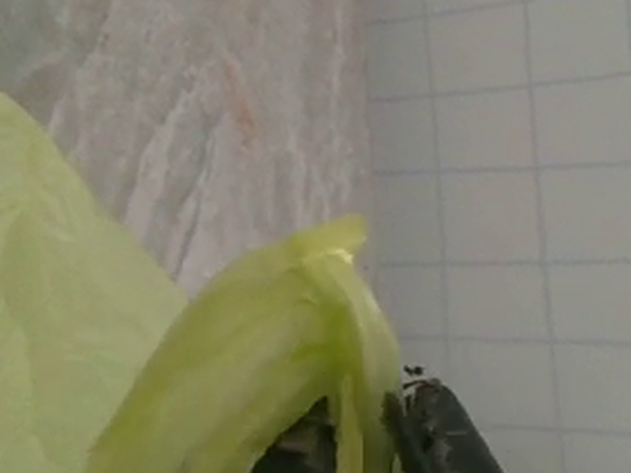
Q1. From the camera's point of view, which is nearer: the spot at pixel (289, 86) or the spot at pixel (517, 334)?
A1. spot at pixel (289, 86)

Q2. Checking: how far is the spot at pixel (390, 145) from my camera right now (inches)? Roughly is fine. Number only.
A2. 31

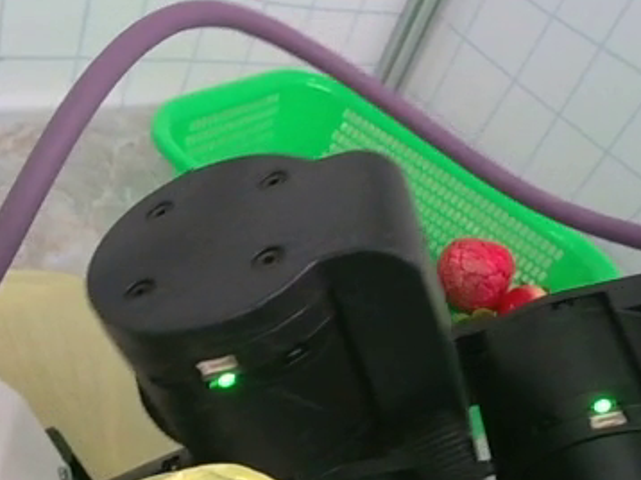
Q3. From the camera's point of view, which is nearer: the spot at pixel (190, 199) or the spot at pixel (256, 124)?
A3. spot at pixel (190, 199)

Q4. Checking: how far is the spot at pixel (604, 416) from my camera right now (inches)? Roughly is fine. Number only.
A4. 7

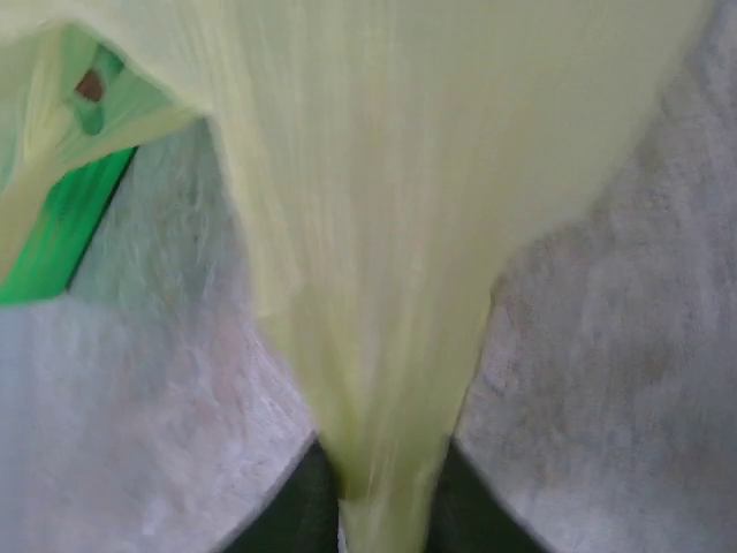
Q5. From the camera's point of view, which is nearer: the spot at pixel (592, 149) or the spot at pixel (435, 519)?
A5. spot at pixel (435, 519)

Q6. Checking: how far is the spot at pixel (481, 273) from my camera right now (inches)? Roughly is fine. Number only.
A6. 5

